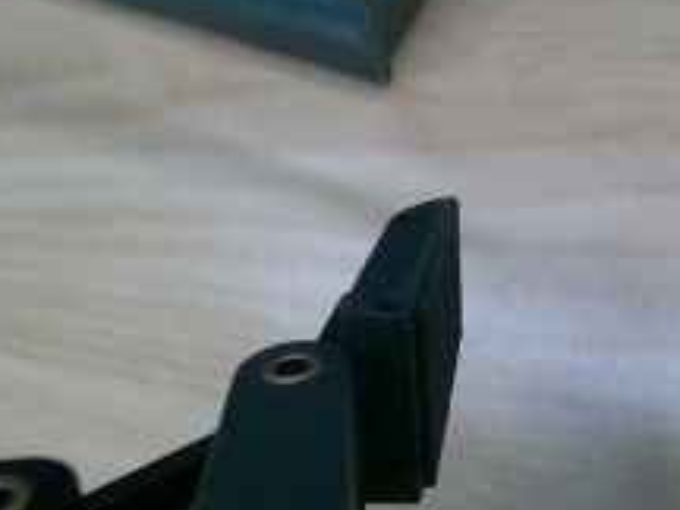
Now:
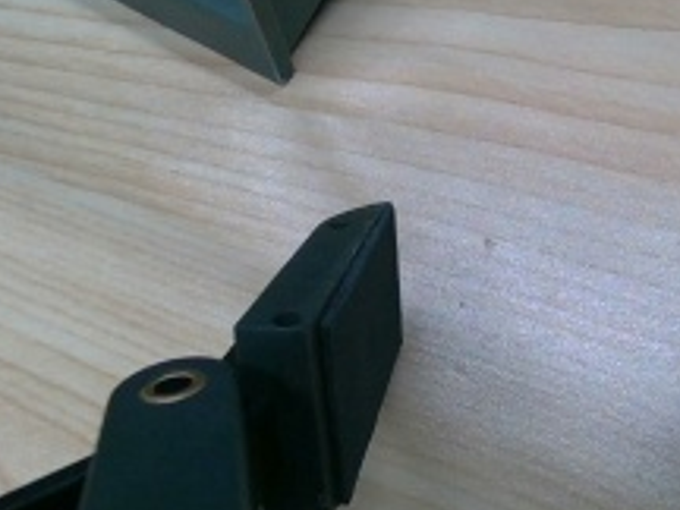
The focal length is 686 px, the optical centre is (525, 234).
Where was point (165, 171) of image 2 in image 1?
[35, 321]
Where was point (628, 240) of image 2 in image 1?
hidden
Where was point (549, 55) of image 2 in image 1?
[368, 183]
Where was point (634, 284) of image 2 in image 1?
hidden
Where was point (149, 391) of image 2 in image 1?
on the gripper
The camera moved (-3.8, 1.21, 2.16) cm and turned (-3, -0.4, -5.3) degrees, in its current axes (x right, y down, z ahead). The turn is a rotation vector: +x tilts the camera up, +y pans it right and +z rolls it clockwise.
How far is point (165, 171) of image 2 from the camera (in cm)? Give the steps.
Same point in image 1: (35, 321)
Lens distortion: small
With the camera's turn undone = (35, 321) rotated by (3, 0.4, 5.3) degrees = (40, 240)
Shift in x = 40 - 165 = -125 px
Pixels from centre = 40 - 525 = -485 px
Depth = (focal length * move right - pixels from centre * move ahead) / shift = (686 * (-3.8) - (-485) * 2.16) / (-125) = (-2606.8 - (-1047.6)) / (-125) = -1559.2 / (-125) = 12.5 cm
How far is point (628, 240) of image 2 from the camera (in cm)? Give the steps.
Same point in image 1: hidden, so can't triangulate
Estimated depth ~ 11.5 cm
